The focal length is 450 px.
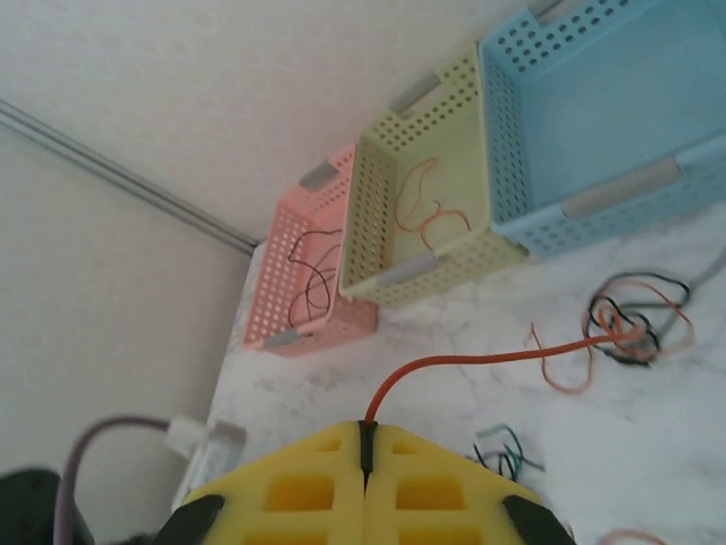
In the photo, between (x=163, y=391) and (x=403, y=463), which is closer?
(x=403, y=463)

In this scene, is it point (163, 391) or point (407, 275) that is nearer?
point (407, 275)

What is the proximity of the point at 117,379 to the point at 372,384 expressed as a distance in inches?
20.21

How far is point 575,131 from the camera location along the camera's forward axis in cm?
47.6

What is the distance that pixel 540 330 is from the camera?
413 millimetres

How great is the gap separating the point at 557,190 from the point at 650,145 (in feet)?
0.289

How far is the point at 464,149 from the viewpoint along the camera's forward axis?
0.595 metres

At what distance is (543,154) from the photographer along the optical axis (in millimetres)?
494

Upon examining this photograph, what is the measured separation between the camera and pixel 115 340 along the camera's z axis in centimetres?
80.7

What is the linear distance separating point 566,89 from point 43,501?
23.42 inches

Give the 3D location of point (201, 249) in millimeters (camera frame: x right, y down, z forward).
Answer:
(-356, -59, 983)

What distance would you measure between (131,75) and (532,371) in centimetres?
68.0

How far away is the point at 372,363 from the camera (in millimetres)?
560

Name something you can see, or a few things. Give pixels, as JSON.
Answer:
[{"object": "orange cable", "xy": [477, 361]}]

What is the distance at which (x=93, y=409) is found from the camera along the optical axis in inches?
29.59

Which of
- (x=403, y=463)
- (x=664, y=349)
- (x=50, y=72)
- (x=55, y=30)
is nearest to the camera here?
(x=403, y=463)

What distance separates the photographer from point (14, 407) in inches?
26.66

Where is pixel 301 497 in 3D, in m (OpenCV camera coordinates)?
(-0.010, 0.036, 0.073)
